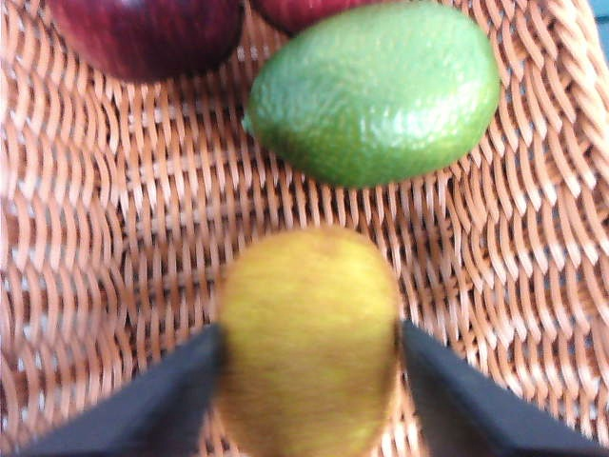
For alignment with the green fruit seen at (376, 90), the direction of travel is right.
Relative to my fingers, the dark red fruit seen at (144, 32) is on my left.
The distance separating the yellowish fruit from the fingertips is 0.7 cm.
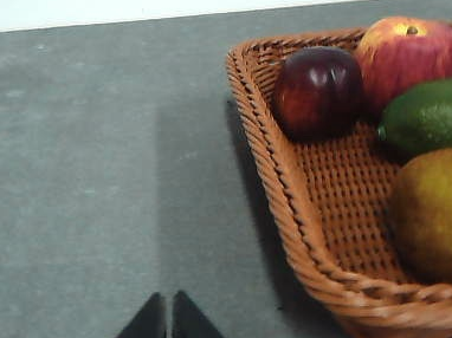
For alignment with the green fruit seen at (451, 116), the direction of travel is right.
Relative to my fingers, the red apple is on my right.
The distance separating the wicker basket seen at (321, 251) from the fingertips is 11.1 cm.
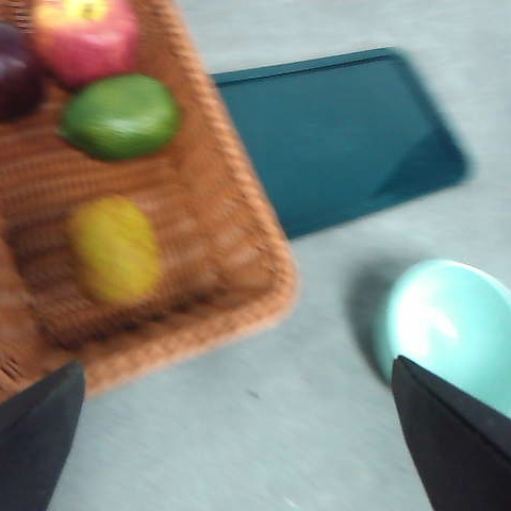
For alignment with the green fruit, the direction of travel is left.
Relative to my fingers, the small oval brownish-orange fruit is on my left.
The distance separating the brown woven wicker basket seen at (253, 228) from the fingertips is 21.0 cm.
